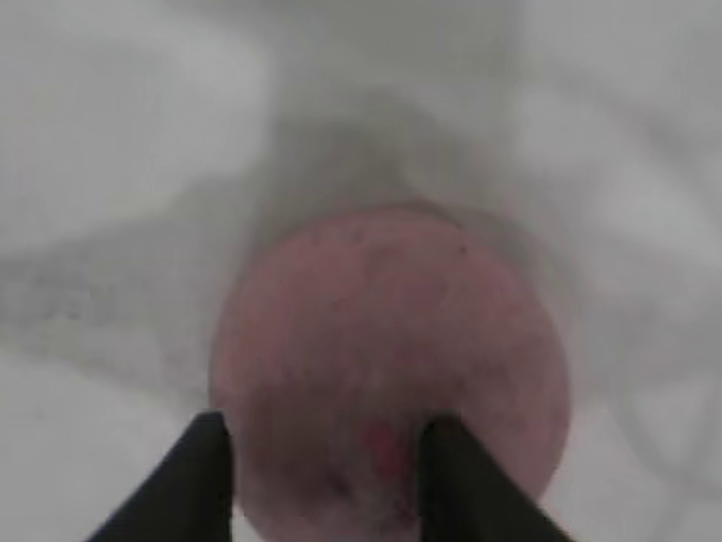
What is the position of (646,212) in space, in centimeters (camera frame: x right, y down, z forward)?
(5.5, -1.1, 17.1)

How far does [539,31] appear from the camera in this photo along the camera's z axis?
160mm

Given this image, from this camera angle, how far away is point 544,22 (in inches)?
6.29

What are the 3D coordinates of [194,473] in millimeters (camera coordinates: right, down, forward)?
(-19, 23, 101)

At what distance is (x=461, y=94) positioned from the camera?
16.4 cm

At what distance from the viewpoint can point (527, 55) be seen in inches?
6.36

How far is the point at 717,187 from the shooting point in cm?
17.0

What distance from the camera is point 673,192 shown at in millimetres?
170

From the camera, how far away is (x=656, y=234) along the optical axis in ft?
0.567

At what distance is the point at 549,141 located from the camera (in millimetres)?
166

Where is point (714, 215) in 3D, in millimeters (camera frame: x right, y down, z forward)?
(68, -11, 172)

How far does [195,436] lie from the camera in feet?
0.366
